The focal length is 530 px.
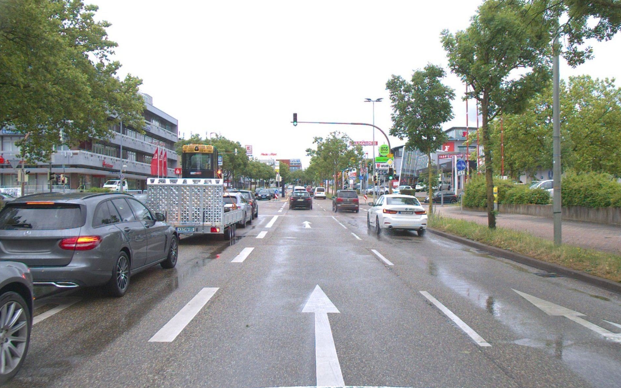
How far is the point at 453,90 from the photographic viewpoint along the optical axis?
948 inches

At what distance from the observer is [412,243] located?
16.2m

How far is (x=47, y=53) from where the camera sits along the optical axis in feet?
57.4

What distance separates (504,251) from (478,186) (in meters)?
21.8

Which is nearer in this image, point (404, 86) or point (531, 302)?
point (531, 302)

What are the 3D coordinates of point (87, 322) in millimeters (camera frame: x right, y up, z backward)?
(-2663, -1467, -6390)

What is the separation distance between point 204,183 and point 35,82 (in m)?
9.85

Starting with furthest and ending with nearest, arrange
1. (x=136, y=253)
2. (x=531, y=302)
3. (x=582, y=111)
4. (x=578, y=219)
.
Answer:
(x=582, y=111) > (x=578, y=219) > (x=136, y=253) > (x=531, y=302)

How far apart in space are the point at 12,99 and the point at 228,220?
12883mm

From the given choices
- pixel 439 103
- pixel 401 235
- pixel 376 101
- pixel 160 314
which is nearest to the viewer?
pixel 160 314

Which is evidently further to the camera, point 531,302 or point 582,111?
point 582,111

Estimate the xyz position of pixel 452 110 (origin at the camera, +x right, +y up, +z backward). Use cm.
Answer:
(686, 383, -2549)

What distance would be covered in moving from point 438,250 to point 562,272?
170 inches

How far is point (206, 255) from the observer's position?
1481 centimetres

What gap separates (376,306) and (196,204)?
870 centimetres

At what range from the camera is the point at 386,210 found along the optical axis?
61.9 feet

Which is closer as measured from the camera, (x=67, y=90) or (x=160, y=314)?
(x=160, y=314)

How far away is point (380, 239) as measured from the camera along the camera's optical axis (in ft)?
59.3

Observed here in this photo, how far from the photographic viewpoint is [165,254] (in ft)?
32.4

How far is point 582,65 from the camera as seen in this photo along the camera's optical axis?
1154 cm

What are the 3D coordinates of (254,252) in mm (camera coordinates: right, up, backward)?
(-1385, -1390, -13188)

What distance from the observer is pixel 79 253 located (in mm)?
6836

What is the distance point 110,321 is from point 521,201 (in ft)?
86.8
